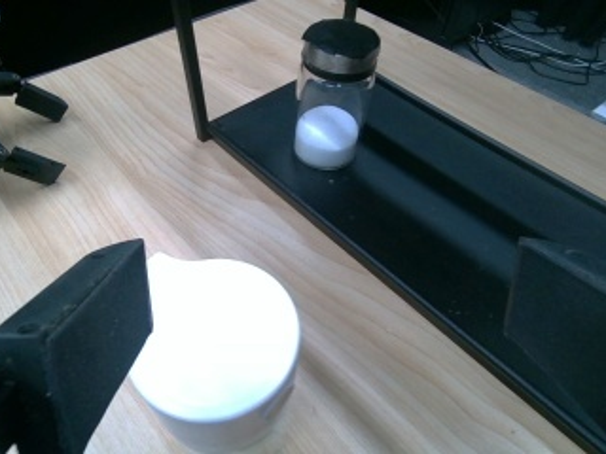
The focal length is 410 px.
Q1. Is it point <196, 424> or the jar located at <336, 97> that's closer to the camera?
A1. Point <196, 424>

Q2. The black two-level rack located at <457, 216> is how far from the camera (inches)? Round it.
A2. 13 inches

Q3. Would you say point <17, 103> sits under 36 inches away from the camera?
A3. Yes

Q4. Please give distance of the black two-level rack located at <457, 216> from the tub located at <213, 366>. In inches, please. Round it.
A4. 10 inches

